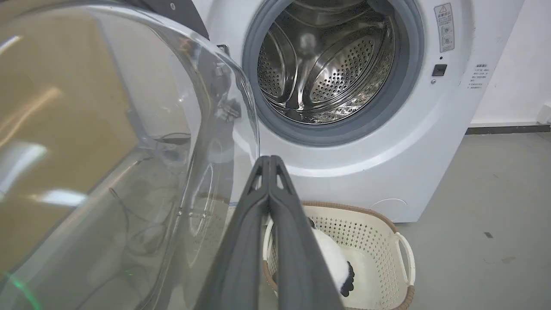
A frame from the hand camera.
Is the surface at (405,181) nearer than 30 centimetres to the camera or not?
no
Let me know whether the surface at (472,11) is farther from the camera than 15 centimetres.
yes
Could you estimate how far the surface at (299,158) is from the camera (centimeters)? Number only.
53.3
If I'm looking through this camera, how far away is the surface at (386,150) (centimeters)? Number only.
50.6
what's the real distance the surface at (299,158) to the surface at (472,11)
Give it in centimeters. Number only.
42.0
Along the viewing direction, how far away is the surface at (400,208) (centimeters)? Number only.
60.5
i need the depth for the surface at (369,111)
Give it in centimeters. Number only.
47.5
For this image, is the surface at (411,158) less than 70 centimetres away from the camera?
yes
